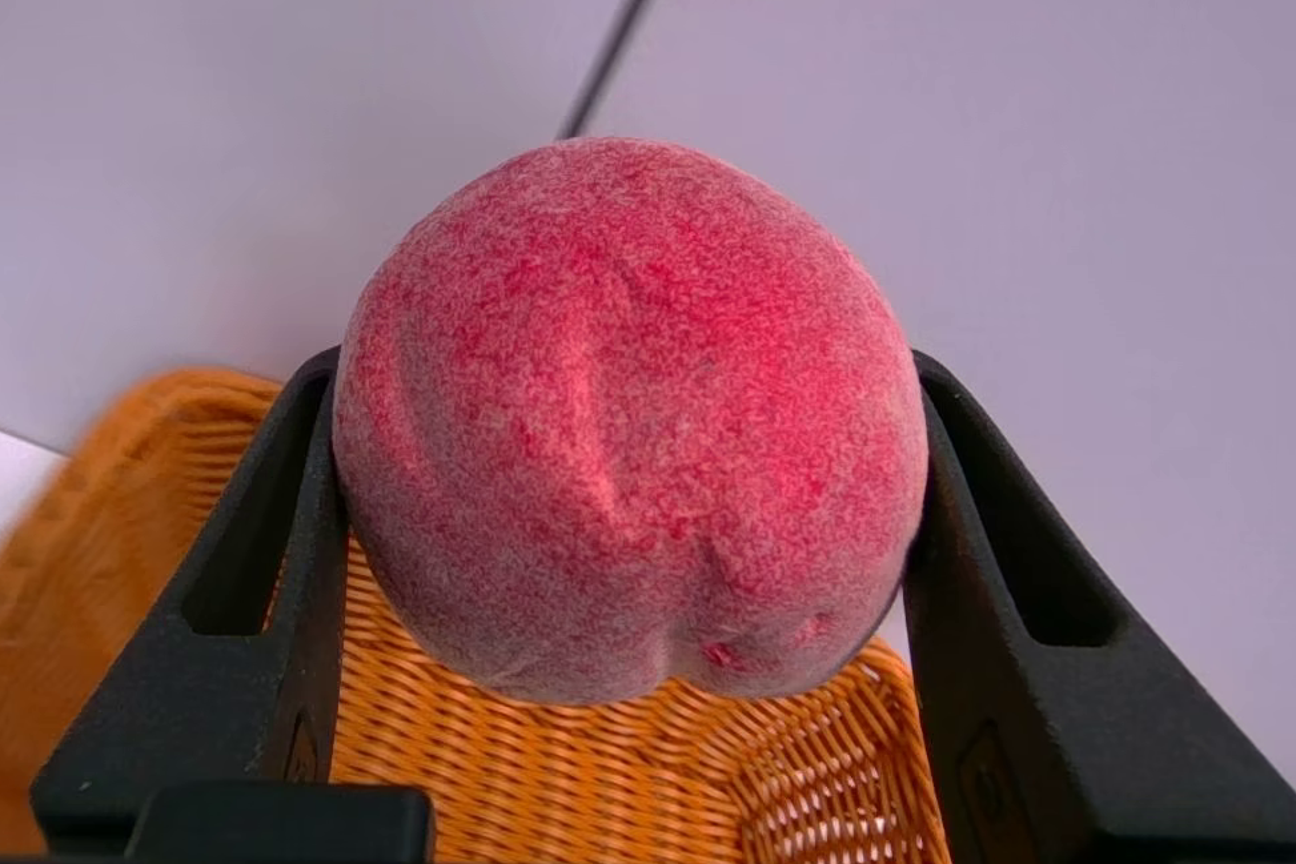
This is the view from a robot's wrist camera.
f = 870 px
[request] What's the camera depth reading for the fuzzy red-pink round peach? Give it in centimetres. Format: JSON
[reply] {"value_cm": 8.2}
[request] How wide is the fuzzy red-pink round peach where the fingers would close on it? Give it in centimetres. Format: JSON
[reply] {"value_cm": 6.3}
